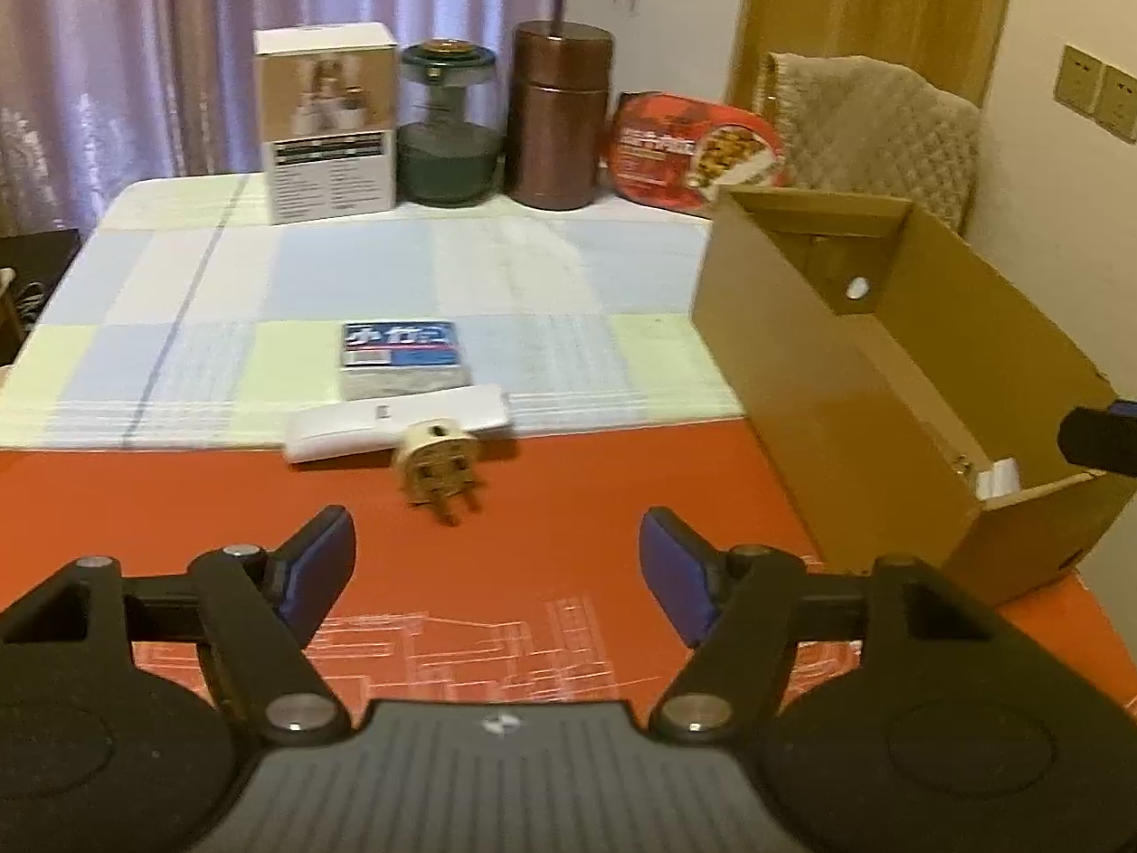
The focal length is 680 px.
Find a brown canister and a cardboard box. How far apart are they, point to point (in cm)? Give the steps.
Brown canister: pixel (560, 59), depth ≈ 63.1 cm
Cardboard box: pixel (886, 405), depth ≈ 31.3 cm
Gap in the image plane ≈ 35.2 cm
Depth gap = 63.1 - 31.3 = 31.8 cm
Total distance = √(gap in the image plane² + depth gap²) = √(35.2² + 31.8²) = 47.4 cm
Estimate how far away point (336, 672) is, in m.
0.30
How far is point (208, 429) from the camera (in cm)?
42.9
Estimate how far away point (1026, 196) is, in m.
0.80
